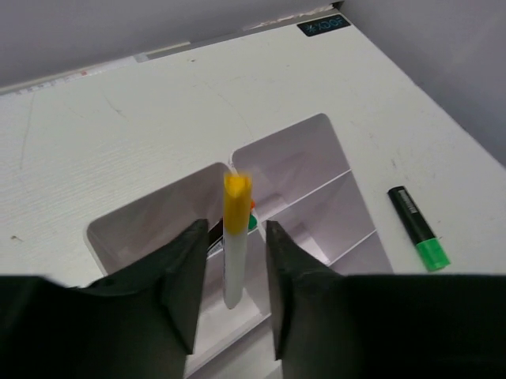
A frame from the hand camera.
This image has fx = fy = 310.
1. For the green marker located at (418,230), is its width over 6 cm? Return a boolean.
false
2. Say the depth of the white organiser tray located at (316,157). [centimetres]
Somewhere near 27.7 cm.
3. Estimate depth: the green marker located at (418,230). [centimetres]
Looks like 36.0 cm.
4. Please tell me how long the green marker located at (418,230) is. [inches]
It's about 4.1 in long.
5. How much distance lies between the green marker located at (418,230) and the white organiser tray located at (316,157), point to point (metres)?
Roughly 0.178 m in a straight line.
